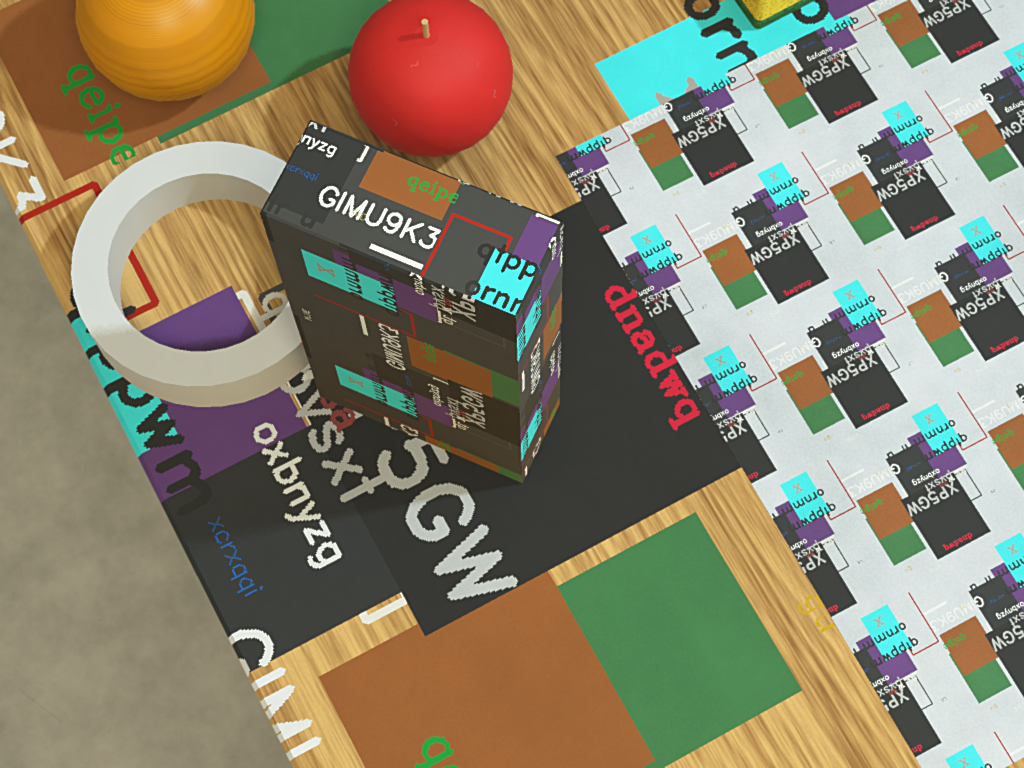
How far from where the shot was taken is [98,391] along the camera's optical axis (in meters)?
1.769

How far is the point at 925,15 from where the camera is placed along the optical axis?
811mm

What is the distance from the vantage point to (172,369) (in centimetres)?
73.7

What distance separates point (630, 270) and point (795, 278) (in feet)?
0.217

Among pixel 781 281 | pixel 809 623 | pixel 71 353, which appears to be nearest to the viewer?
pixel 809 623

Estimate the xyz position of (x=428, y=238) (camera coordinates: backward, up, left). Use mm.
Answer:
(-592, 45, 26)

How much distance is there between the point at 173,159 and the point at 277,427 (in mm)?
116

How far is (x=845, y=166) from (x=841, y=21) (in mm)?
68

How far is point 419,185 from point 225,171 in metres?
0.189

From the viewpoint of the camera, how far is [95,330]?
2.437 ft

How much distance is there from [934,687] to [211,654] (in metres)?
1.064

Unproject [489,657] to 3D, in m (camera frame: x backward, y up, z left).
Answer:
(-0.721, -0.103, 0.008)

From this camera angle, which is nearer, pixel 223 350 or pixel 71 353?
pixel 223 350

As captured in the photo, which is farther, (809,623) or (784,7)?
(784,7)

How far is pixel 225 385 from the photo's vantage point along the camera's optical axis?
0.737 meters

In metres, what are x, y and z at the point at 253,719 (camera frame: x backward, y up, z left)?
(-1.664, -0.290, 0.224)

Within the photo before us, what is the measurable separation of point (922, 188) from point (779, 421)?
118 millimetres

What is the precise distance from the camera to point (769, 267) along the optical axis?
773 millimetres

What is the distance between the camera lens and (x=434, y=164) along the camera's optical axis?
791mm

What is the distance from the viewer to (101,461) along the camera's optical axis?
1.746 m

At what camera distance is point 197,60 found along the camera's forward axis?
2.488 feet

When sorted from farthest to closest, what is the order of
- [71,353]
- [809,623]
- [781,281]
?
1. [71,353]
2. [781,281]
3. [809,623]

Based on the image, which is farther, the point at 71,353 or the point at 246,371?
the point at 71,353
